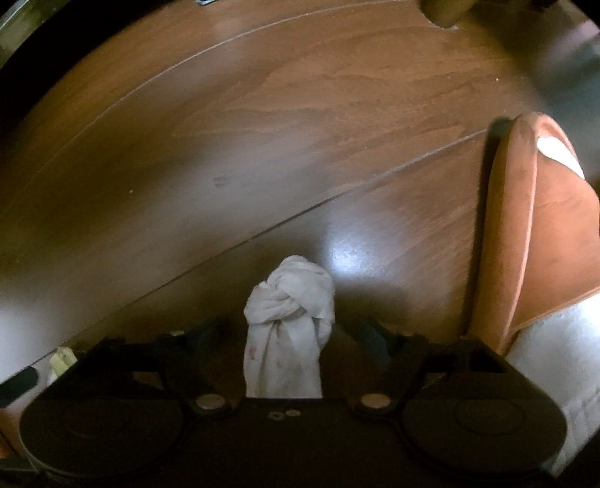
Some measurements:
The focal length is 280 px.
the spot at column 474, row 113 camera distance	16.3 cm
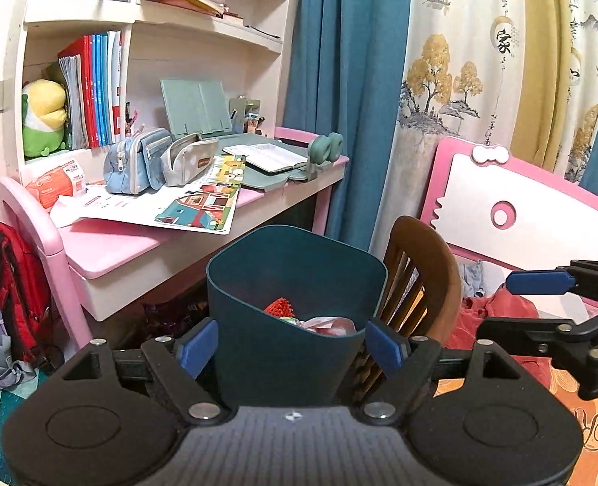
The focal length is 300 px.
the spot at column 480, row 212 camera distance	101.9 cm
